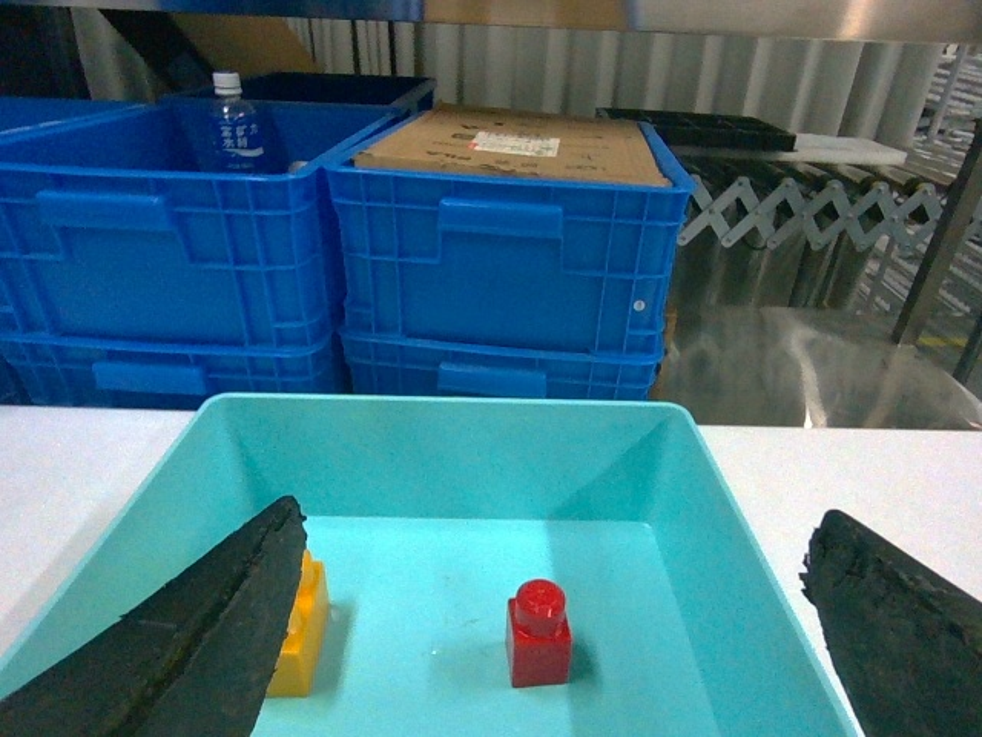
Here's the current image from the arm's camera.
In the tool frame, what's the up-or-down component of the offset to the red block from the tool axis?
7.9 inches down

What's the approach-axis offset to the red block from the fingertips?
5.2 inches

